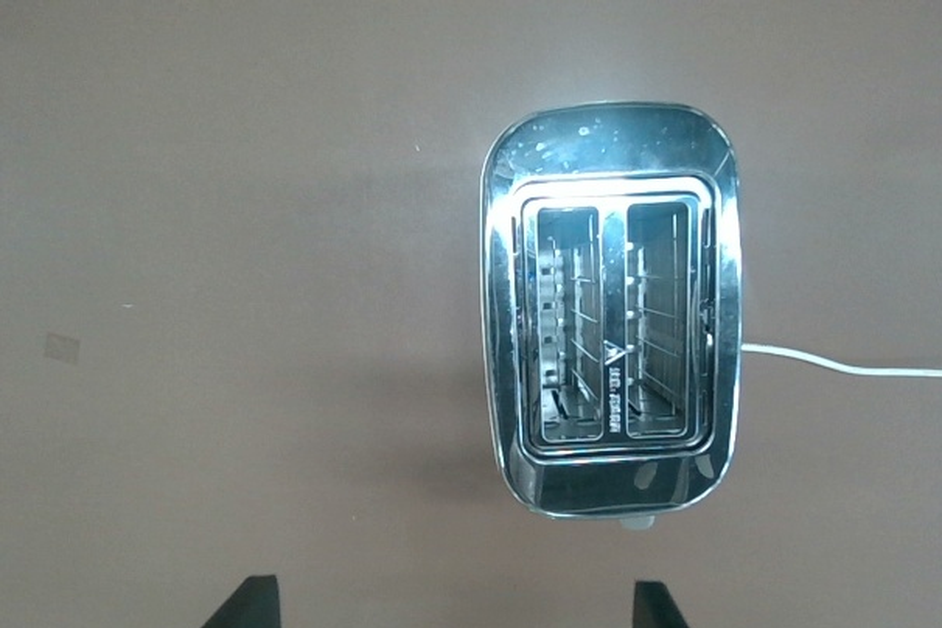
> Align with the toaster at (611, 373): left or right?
right
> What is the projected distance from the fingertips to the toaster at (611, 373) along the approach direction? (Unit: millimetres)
around 203 mm
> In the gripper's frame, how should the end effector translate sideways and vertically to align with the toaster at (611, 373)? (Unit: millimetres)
right: 79 mm, up: 37 mm
